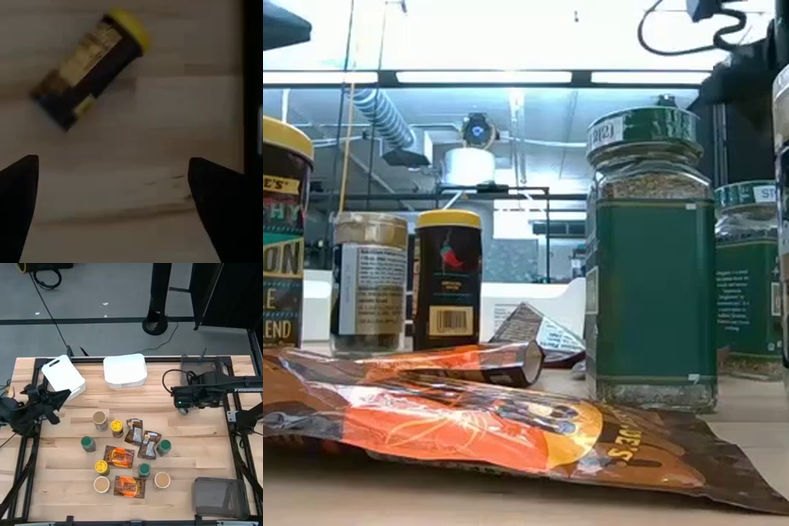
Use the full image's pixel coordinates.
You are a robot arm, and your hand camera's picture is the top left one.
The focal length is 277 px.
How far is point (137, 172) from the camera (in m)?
0.281
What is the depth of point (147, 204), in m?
0.283
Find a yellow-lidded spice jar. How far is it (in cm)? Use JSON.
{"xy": [88, 70], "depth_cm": 23.0}
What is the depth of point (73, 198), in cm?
27.7
